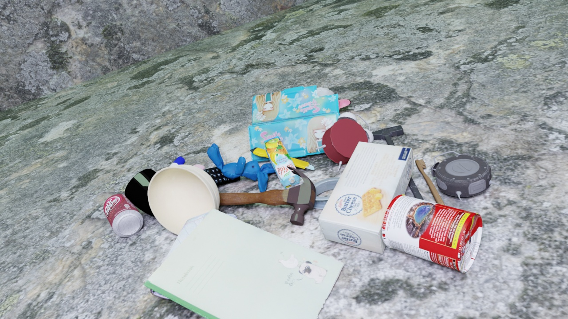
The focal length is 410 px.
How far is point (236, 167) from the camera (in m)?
0.880
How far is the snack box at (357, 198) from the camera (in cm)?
71.8
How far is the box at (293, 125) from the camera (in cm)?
98.6
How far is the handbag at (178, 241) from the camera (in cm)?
71.7
